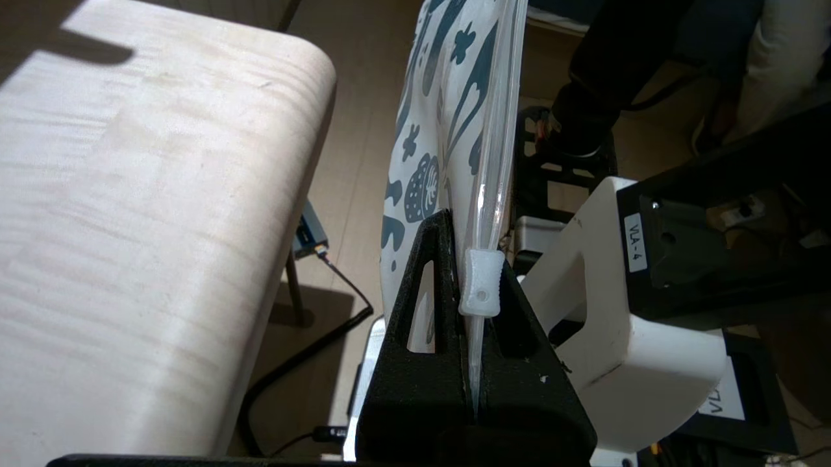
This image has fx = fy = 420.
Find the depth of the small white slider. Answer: ~9.1 centimeters.
